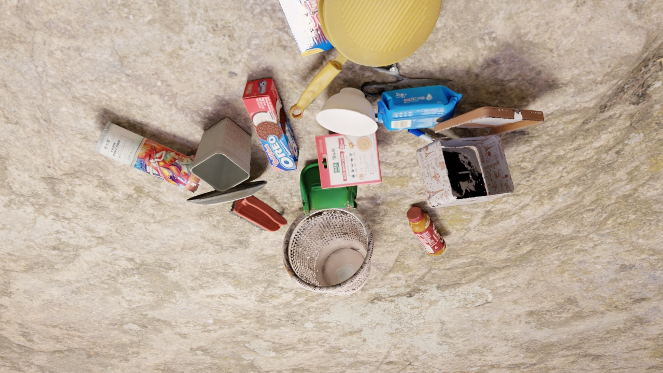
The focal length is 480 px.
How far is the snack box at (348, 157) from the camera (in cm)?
99.9
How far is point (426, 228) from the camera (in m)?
1.207
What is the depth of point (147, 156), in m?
0.967
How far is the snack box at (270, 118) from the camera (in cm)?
96.5
